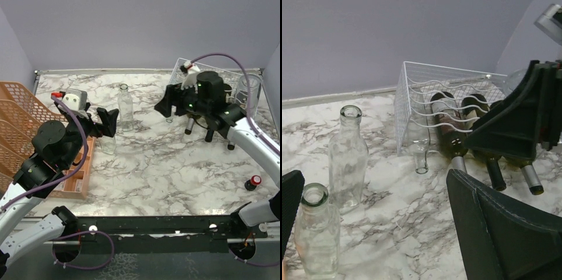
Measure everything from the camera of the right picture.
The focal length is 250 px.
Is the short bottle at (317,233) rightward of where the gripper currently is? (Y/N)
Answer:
N
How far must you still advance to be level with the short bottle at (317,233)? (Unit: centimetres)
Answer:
2.5 centimetres
